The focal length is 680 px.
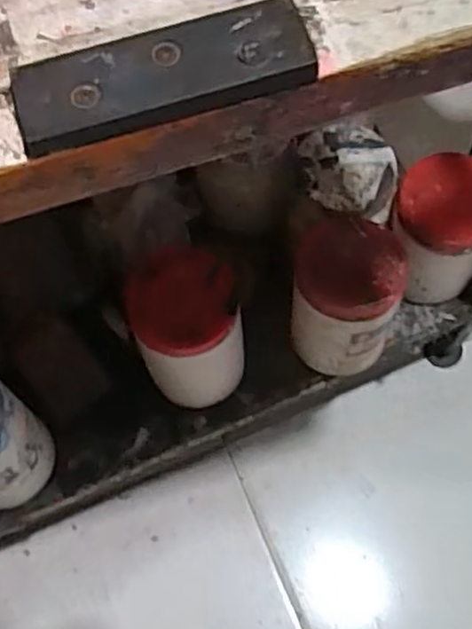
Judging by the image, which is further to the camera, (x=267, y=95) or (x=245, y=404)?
(x=245, y=404)

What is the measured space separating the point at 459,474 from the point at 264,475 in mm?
245

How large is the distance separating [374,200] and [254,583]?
482mm

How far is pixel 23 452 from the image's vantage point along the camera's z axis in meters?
0.616

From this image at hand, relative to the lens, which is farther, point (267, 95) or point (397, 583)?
point (397, 583)

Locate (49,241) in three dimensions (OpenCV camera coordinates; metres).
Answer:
(-0.199, -0.077, 0.730)

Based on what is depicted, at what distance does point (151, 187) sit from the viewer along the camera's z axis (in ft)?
2.480

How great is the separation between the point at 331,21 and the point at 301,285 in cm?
44.6

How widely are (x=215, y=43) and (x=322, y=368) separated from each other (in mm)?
549

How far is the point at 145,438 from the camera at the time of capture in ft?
2.335

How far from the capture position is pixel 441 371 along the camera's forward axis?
91.6 centimetres

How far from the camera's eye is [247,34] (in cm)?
17.7

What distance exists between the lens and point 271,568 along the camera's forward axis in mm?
833

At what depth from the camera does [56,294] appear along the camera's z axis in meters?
0.701

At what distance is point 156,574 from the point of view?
82.6cm

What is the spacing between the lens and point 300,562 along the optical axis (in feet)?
2.737

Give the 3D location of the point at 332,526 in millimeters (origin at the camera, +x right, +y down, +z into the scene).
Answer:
(120, 265, 848)

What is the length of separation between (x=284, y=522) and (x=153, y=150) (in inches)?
29.16

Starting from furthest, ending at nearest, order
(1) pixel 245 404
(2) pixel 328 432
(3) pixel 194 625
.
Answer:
(2) pixel 328 432 → (3) pixel 194 625 → (1) pixel 245 404

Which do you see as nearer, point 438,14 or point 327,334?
point 438,14

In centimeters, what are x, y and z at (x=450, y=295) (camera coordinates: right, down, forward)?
(23.8, -2.0, 76.1)

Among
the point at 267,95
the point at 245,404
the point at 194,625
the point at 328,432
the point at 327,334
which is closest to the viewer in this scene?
the point at 267,95

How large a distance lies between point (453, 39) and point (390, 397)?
0.754m
